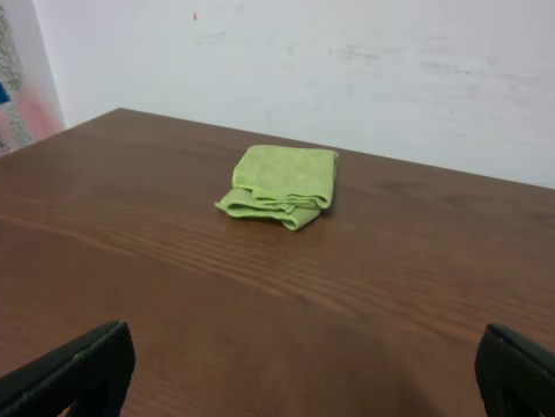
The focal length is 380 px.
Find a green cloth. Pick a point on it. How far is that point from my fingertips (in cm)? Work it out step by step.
Where the fingertips would meet: pixel (299, 342), depth: about 9.5 cm
Green cloth: pixel (282, 175), depth: about 45.0 cm
Ahead = object depth - fingertip depth = 45.0 - 9.5 = 35.5 cm
Right of the fingertips: about -2.3 cm
Down from the fingertips: about -7.4 cm
Straight-line distance = sqrt(ahead^2 + right^2 + down^2) = sqrt(35.5^2 + (-2.3)^2 + (-7.4)^2) = 36.3 cm
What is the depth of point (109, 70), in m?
0.725
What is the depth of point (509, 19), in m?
0.502
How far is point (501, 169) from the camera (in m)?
0.593
